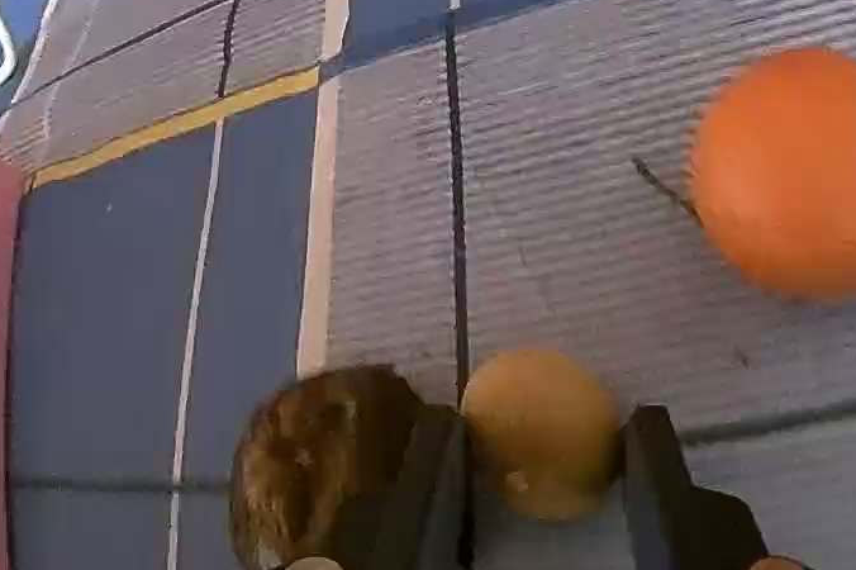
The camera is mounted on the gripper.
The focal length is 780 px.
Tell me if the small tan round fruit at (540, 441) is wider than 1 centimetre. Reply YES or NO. YES
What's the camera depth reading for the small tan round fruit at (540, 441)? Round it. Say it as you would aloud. twelve centimetres
